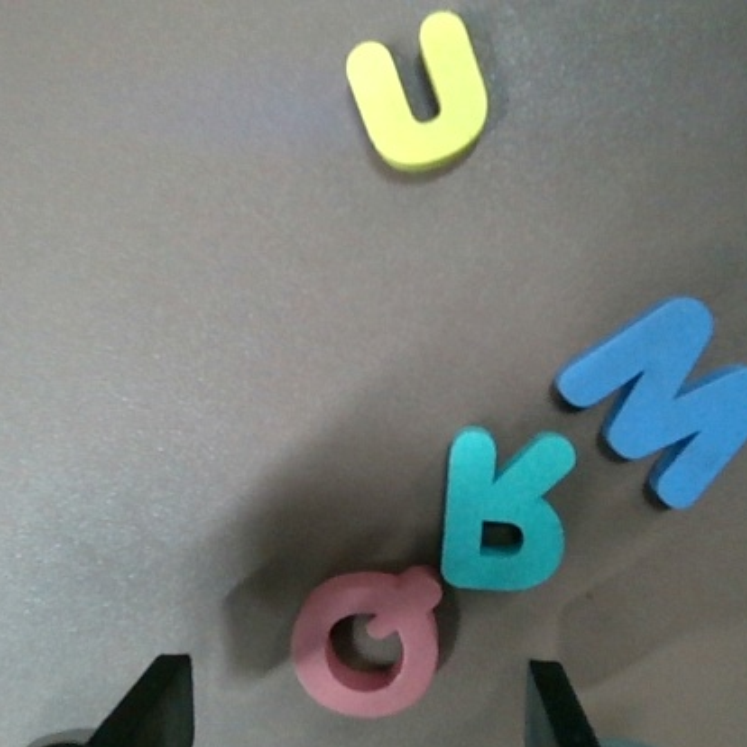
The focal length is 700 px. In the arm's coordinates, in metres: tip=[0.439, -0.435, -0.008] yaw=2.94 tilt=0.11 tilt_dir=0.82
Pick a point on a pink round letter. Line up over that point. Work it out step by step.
Pink round letter: pixel (365, 639)
Spot straight below the gripper: (358, 705)
Offset right in the picture ≈ 0.003 m
Offset up in the picture ≈ 0.017 m
Picture right, in the arm's axes = (cos(yaw), sin(yaw)) = (cos(2.94), sin(2.94)) = (-0.980, 0.200)
Picture up, in the arm's axes = (-sin(yaw), cos(yaw)) = (-0.200, -0.980)
Move = offset right × picture right + offset up × picture up = 0.003 × (-0.980, 0.200) + 0.017 × (-0.200, -0.980) = (-0.006, -0.016) m
Target = tip + move = (0.439, -0.435) + (-0.006, -0.016) = (0.433, -0.451) m
Length of the move = √((-0.006)² + (-0.016)²) = 0.017 m
Already lined up (within 0.02 m)? 0.017 < 0.02, so yes
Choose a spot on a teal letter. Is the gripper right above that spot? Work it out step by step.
Teal letter: pixel (502, 515)
Spot straight below the gripper: (358, 705)
Offset right in the picture ≈ 0.033 m
Offset up in the picture ≈ 0.049 m
Picture right, in the arm's axes = (cos(yaw), sin(yaw)) = (cos(2.94), sin(2.94)) = (-0.980, 0.200)
Picture up, in the arm's axes = (-sin(yaw), cos(yaw)) = (-0.200, -0.980)
Move = offset right × picture right + offset up × picture up = 0.033 × (-0.980, 0.200) + 0.049 × (-0.200, -0.980) = (-0.042, -0.041) m
Target = tip + move = (0.439, -0.435) + (-0.042, -0.041) = (0.397, -0.476) m
Length of the move = √((-0.042)² + (-0.041)²) = 0.059 m
Lined up (within 0.02 m)? 0.059 ≥ 0.02, so no
